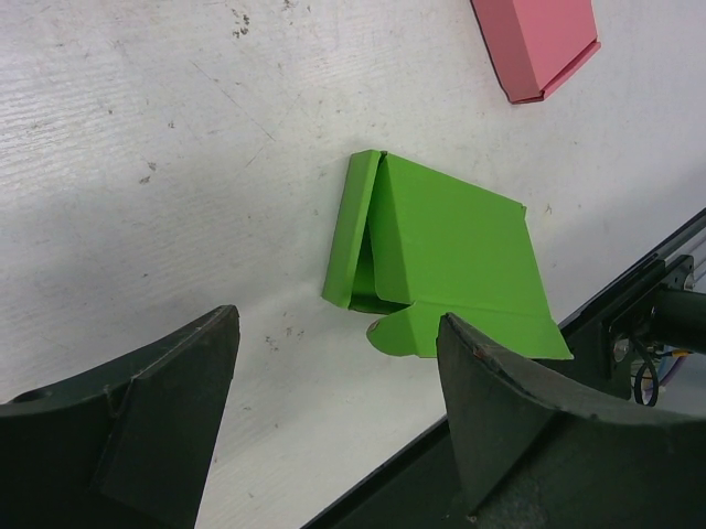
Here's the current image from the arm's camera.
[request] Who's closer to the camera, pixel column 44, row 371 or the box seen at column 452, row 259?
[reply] pixel column 44, row 371
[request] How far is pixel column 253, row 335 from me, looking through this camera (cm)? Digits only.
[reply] 21.9
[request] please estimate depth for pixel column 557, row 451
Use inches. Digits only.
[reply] 2.4
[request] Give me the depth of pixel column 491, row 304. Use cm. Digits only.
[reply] 21.9
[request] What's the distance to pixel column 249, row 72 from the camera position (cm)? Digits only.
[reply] 19.8
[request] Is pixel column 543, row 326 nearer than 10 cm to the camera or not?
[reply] No
